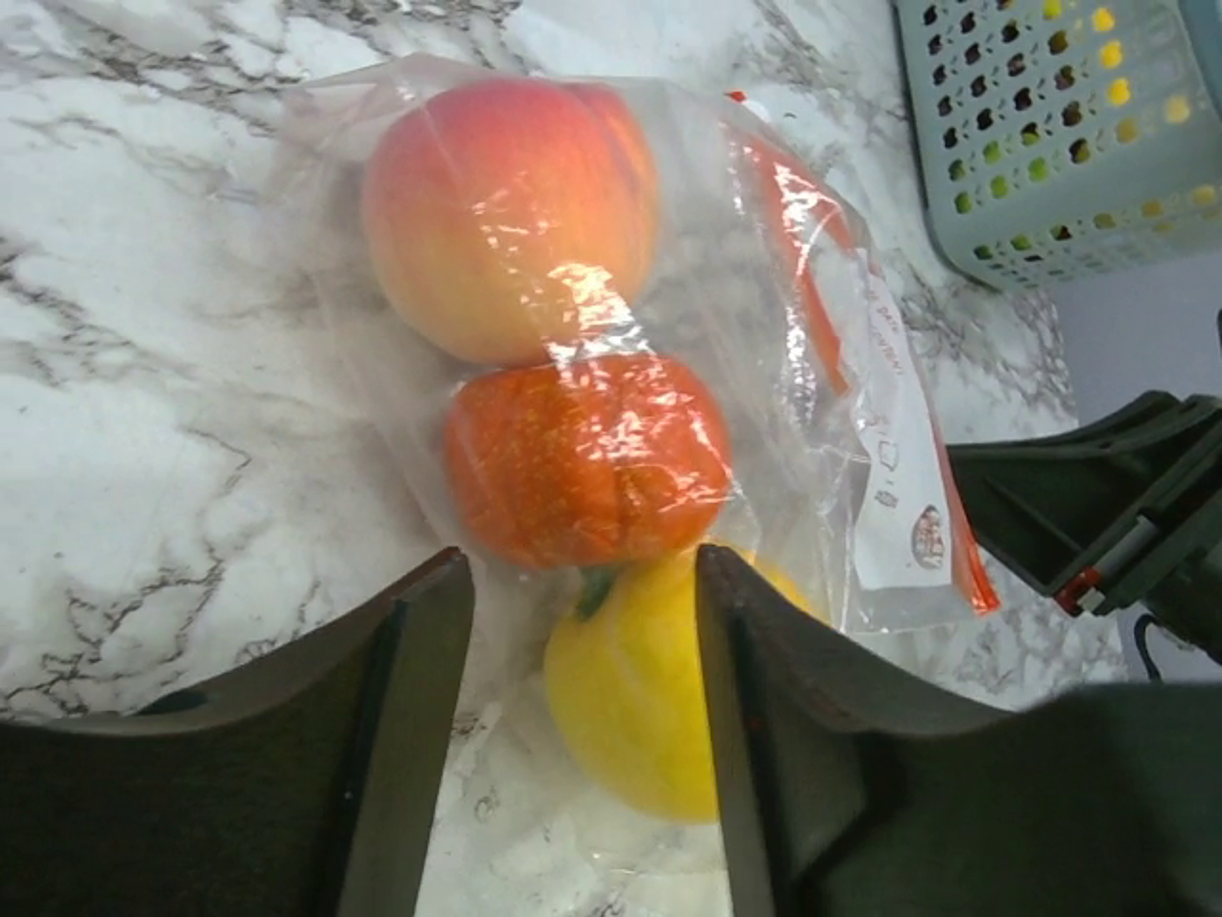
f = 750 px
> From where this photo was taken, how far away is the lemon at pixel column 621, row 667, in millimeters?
188mm
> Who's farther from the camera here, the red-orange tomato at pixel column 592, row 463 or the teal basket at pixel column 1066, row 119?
the teal basket
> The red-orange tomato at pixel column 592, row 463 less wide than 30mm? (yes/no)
no
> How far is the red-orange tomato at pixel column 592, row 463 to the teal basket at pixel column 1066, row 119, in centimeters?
41.7cm
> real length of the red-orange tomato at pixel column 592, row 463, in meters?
0.066m
